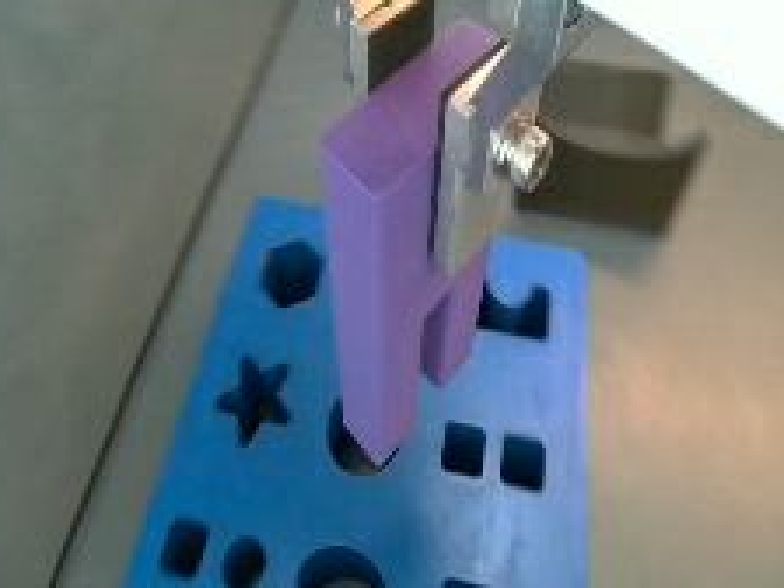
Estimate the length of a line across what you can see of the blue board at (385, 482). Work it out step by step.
True span ≈ 22.7 cm
Edge pixels: (173, 446), (587, 516)
Span in pixels = sqrt((587 - 173)^2 + (516 - 446)^2) = 420 px
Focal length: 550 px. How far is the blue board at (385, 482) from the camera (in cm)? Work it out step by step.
Depth = focal length * true span / span in pixels = 550 * 22.7 / 420 = 29.7 cm
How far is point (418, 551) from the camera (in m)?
0.28
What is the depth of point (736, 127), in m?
0.47
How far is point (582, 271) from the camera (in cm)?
35.2
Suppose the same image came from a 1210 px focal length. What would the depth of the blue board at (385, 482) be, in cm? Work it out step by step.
Depth = focal length * true span / span in pixels = 1210 * 22.7 / 420 = 65.4 cm
